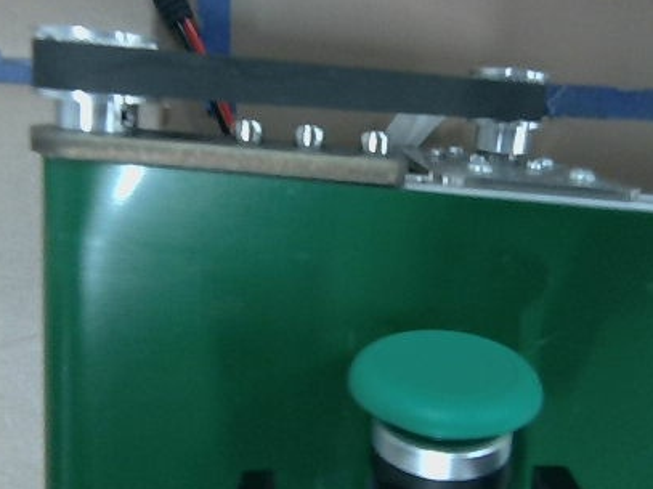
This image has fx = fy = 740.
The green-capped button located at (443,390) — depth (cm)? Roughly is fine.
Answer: 15 cm
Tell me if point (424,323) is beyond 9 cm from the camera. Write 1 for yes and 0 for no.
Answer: 1
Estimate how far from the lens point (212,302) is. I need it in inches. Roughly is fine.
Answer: 7 in
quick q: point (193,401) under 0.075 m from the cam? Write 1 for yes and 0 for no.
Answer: 0
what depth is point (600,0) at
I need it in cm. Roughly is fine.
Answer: 24 cm
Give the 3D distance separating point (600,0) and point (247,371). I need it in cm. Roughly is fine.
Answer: 16 cm
